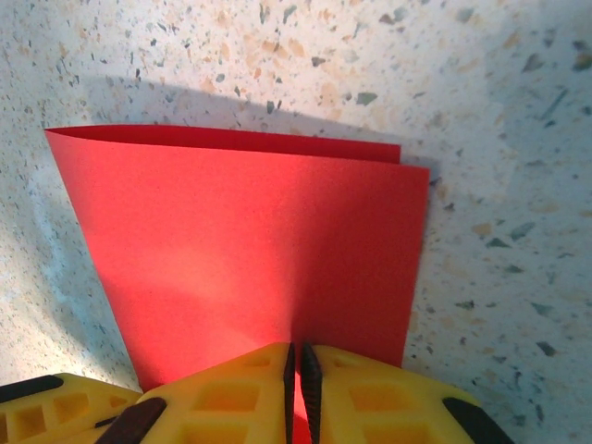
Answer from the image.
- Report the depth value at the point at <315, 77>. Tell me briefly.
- Measured from the camera, the point at <315, 77> is 6.8 cm away.
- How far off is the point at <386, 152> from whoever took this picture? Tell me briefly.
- The point at <386, 152> appears at a camera distance of 6.5 cm.
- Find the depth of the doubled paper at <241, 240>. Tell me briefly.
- The doubled paper at <241, 240> sits 8.7 cm from the camera.
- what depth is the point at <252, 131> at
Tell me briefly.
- Along the camera's viewing axis, the point at <252, 131> is 8.0 cm out.
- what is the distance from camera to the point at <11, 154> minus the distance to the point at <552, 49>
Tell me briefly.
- The range offset of the point at <11, 154> beyond the point at <552, 49> is 10.7 cm.
